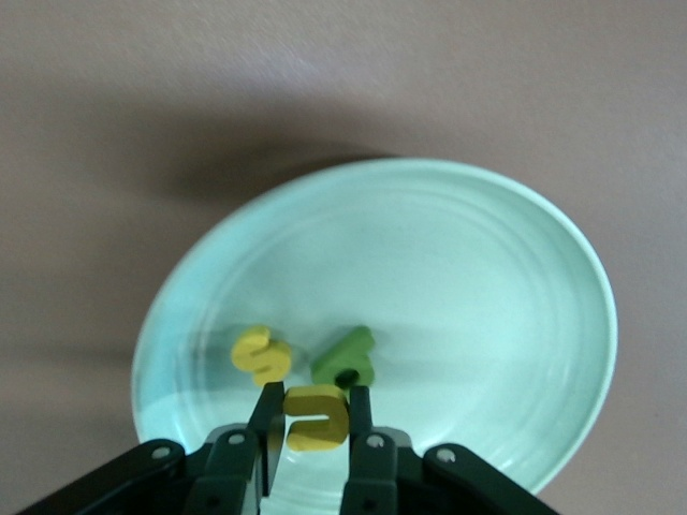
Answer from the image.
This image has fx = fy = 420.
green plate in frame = Yes
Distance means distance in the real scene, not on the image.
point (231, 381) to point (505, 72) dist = 17cm
